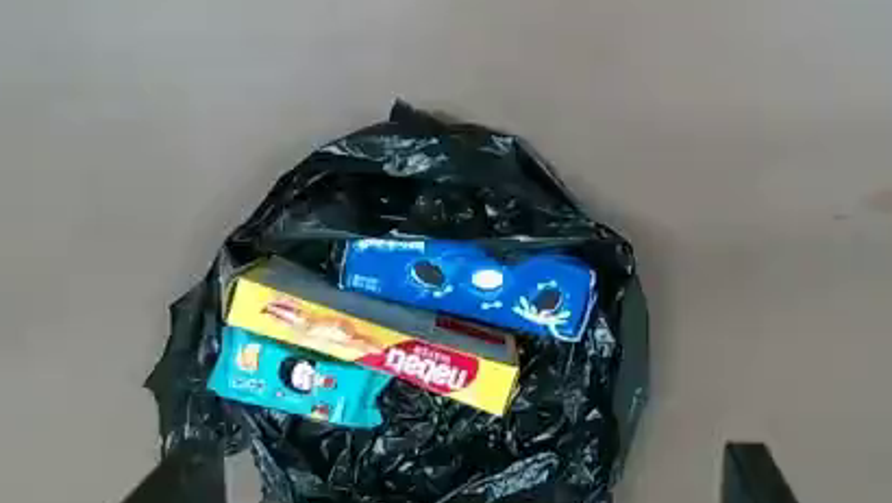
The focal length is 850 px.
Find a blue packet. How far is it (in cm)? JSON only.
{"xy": [542, 290], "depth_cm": 59.6}
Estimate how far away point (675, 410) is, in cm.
67.5
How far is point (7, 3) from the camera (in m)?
0.619
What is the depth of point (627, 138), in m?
0.643
